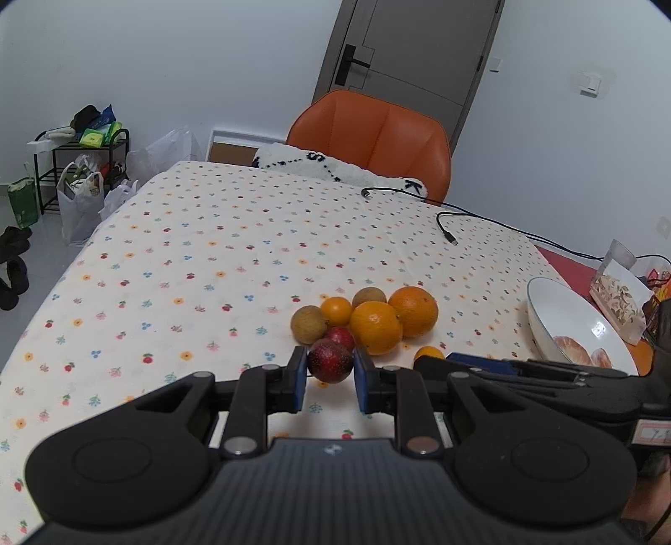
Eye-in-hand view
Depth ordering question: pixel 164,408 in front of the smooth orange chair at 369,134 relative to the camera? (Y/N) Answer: Y
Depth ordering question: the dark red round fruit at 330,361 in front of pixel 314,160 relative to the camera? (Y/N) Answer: Y
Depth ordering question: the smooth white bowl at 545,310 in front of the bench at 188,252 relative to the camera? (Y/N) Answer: N
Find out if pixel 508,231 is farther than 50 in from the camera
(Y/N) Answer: N
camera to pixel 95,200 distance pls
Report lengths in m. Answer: 1.126 m
